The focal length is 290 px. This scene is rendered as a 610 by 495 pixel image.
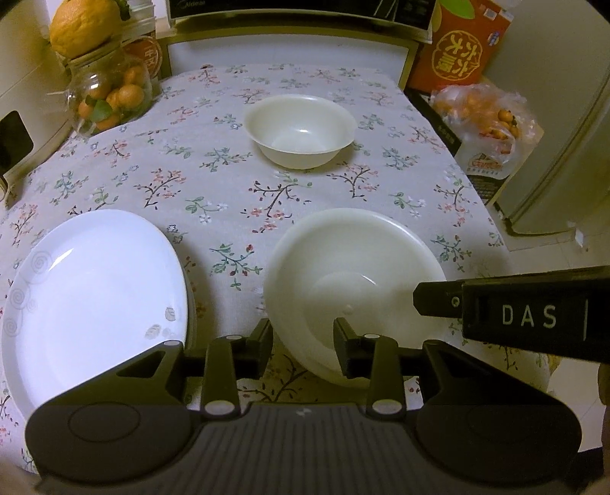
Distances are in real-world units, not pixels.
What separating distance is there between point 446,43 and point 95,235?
792 millimetres

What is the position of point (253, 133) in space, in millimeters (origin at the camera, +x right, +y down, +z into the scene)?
(-48, -124, 258)

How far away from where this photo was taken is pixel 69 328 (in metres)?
0.15

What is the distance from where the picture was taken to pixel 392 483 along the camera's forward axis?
0.04m

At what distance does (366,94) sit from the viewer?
0.40 metres

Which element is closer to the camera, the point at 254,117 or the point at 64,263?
the point at 64,263

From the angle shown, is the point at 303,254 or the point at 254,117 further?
the point at 254,117

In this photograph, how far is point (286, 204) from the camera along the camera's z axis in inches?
9.93

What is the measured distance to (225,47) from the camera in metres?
0.39

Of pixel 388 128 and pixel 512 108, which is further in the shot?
pixel 512 108

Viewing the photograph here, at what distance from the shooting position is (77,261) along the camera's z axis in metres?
0.17

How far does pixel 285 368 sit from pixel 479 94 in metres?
0.75

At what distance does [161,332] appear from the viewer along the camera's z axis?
0.509ft

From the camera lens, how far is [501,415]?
0.05 metres

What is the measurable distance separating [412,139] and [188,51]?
41.1cm

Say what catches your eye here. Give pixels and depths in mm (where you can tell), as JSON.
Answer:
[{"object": "flowered tablecloth", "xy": [214, 182], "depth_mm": 258}, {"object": "white appliance", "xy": [15, 114]}, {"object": "large cream bowl", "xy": [354, 266], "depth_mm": 197}, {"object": "small cream bowl", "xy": [299, 129], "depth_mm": 303}]

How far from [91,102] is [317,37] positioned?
1.290 feet

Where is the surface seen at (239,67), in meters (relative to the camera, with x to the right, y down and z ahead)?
(-0.110, -0.332, 0.401)
